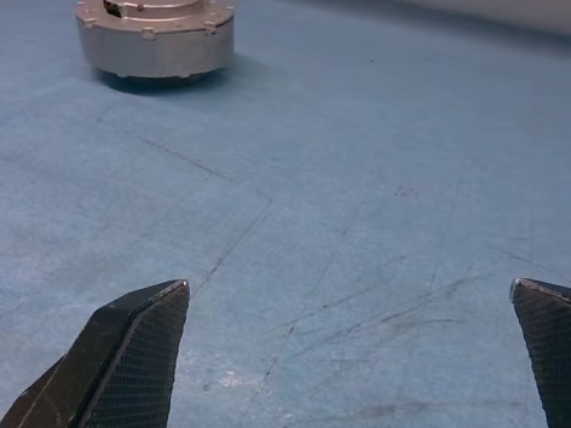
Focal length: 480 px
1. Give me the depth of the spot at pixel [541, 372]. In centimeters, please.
8.9
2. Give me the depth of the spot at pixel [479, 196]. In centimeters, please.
23.1
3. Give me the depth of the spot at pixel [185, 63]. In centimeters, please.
29.0
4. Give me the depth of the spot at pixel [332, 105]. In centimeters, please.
30.2
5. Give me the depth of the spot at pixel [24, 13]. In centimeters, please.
39.9
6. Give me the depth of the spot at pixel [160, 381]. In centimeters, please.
8.4
